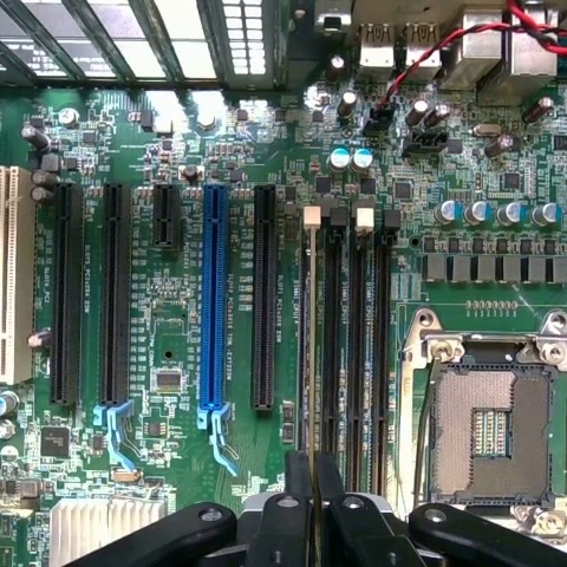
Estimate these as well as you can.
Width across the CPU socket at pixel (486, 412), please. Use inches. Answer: about 2.0 in
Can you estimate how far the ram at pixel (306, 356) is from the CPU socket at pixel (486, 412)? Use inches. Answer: about 3.1 in
